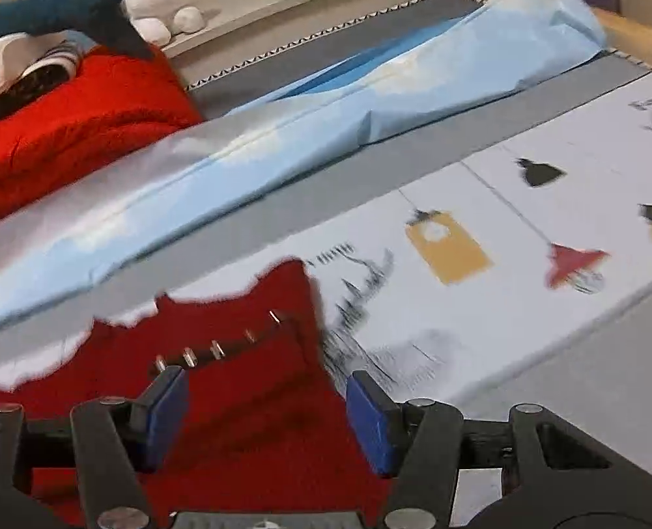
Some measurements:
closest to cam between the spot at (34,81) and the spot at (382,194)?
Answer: spot at (382,194)
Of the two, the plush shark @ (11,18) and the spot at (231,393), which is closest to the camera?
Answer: spot at (231,393)
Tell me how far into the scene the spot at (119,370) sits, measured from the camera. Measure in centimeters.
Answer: 52.7
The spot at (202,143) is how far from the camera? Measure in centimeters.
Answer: 83.8
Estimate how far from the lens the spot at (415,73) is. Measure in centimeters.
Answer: 80.2
